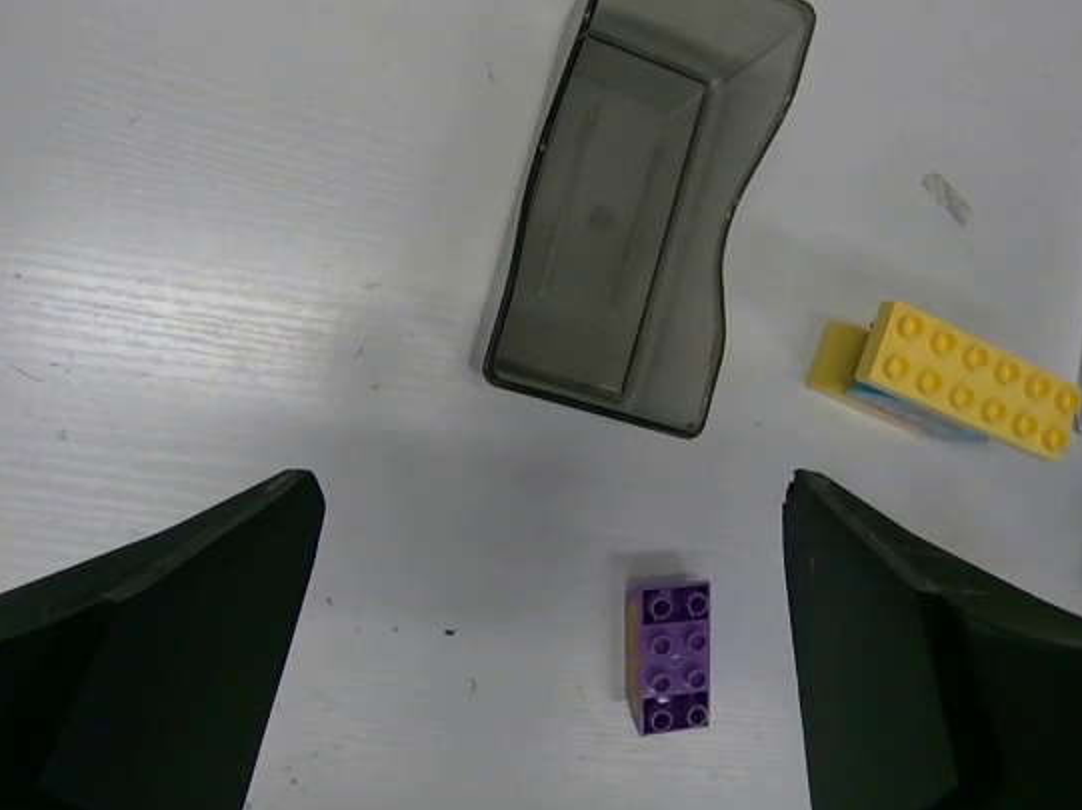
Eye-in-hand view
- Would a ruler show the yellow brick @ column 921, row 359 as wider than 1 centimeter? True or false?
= true
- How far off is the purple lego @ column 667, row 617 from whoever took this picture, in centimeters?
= 32.4
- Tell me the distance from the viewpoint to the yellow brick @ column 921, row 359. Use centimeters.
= 29.1
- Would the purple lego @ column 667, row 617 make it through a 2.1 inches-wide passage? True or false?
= true
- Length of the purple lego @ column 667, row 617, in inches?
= 2.4
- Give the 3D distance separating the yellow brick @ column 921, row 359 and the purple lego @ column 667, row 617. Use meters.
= 0.142
